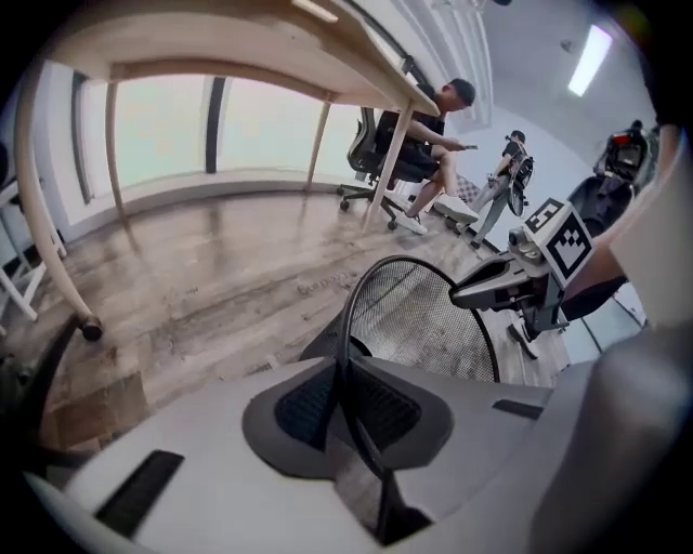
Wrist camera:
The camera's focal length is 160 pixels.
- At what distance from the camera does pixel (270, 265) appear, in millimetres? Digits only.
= 533
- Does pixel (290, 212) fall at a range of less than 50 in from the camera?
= yes
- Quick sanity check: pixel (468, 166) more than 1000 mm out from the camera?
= yes
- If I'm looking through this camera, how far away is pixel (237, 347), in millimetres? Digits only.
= 320
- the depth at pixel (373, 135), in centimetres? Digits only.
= 90.6
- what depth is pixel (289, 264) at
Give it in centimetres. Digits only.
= 56.6
